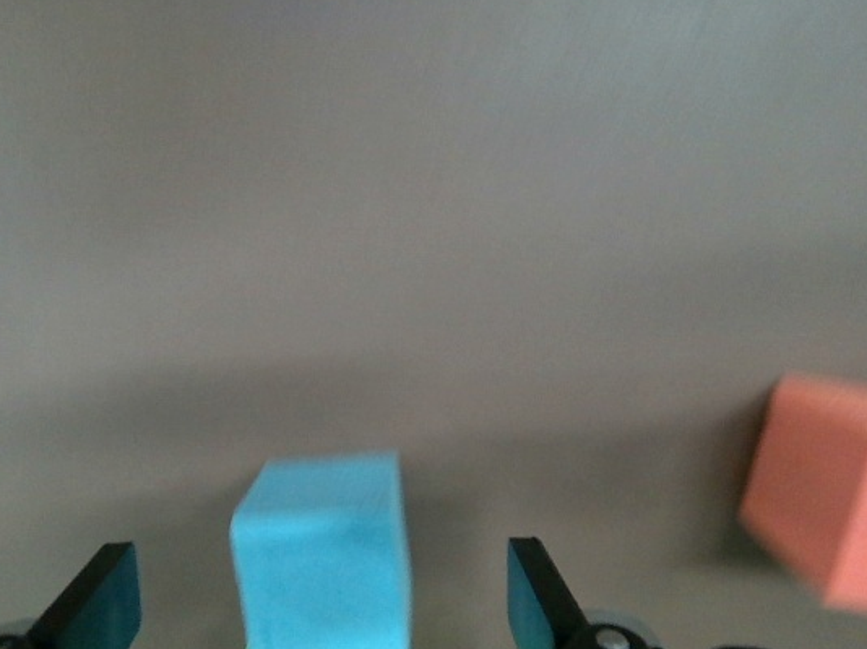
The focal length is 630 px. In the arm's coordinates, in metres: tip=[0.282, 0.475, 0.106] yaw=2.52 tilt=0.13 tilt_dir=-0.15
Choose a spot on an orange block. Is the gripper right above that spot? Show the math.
Orange block: pixel (819, 485)
Going straight down, the gripper lands at: (369, 414)
Offset right in the image ≈ 0.164 m
Offset up in the image ≈ -0.011 m
Image right, in the arm's axes = (cos(yaw), sin(yaw)) = (cos(2.52), sin(2.52)) = (-0.813, 0.582)
Image up, in the arm's axes = (-sin(yaw), cos(yaw)) = (-0.582, -0.813)
Move = offset right · image right + offset up · image up = 0.164 · (-0.813, 0.582) + (-0.011) · (-0.582, -0.813) = (-0.127, 0.104) m
Target = tip + move = (0.282, 0.475) + (-0.127, 0.104) = (0.155, 0.579) m
Distance to move = √((-0.127)² + 0.104²) = 0.164 m
Lined up (within 0.02 m)? 0.164 ≥ 0.02, so no
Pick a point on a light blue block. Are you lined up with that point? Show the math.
Light blue block: pixel (322, 578)
Going straight down, the gripper lands at: (369, 414)
Offset right in the image ≈ -0.010 m
Offset up in the image ≈ -0.036 m
Image right, in the arm's axes = (cos(yaw), sin(yaw)) = (cos(2.52), sin(2.52)) = (-0.813, 0.582)
Image up, in the arm's axes = (-sin(yaw), cos(yaw)) = (-0.582, -0.813)
Move = offset right · image right + offset up · image up = -0.010 · (-0.813, 0.582) + (-0.036) · (-0.582, -0.813) = (0.029, 0.023) m
Target = tip + move = (0.282, 0.475) + (0.029, 0.023) = (0.311, 0.498) m
Distance to move = √(0.029² + 0.023²) = 0.037 m
Lined up (within 0.02 m)? 0.037 ≥ 0.02, so no
